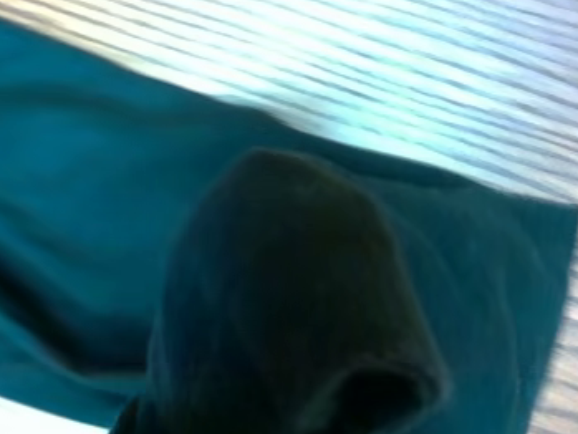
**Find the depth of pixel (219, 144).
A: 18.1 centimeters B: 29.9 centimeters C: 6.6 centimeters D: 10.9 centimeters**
A

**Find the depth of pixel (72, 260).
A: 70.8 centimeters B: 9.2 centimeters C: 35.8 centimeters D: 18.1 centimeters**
D

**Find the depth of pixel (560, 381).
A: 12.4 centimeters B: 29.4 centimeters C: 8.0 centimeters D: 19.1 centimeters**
D

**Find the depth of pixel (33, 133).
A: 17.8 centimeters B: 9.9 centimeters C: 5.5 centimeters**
A

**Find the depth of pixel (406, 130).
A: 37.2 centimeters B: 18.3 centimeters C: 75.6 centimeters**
B

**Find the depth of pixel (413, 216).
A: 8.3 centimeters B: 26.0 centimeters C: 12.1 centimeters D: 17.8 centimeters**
D

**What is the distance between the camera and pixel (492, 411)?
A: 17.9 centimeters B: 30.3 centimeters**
A

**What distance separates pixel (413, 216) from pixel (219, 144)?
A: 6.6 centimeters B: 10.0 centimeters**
A

